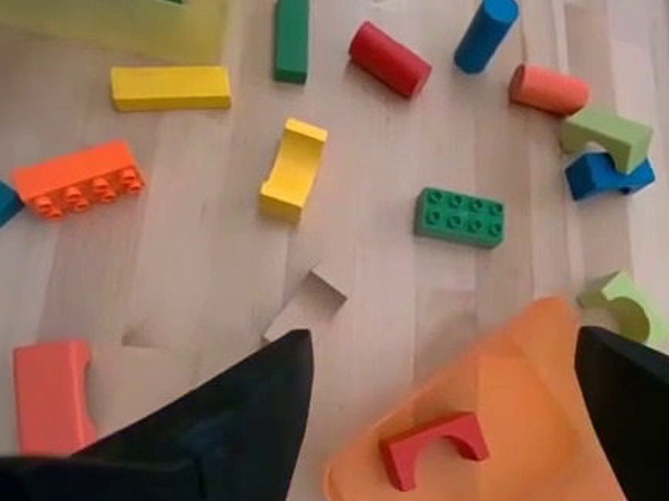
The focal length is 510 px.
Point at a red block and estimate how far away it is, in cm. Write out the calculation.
Location: (380, 55)
Endpoints: (354, 37), (424, 85)
Apparent size = sqrt((424 - 354)^2 + (85 - 37)^2) = 85 px
Real size ≈ 6.3 cm
Distance = focal length * real size / apparent size = 510 * 6.3 / 85 = 37.8 cm
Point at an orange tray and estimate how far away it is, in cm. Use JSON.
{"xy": [531, 500], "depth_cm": 35.0}
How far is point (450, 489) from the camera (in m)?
0.338
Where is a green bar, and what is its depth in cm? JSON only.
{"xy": [296, 55], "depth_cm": 37.7}
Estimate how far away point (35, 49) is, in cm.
34.2
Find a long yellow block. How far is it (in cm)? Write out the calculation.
Location: (148, 87)
Endpoints: (113, 89), (229, 87)
Apparent size = sqrt((229 - 113)^2 + (89 - 87)^2) = 116 px
Real size ≈ 7.5 cm
Distance = focal length * real size / apparent size = 510 * 7.5 / 116 = 33.0 cm
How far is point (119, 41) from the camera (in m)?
0.354
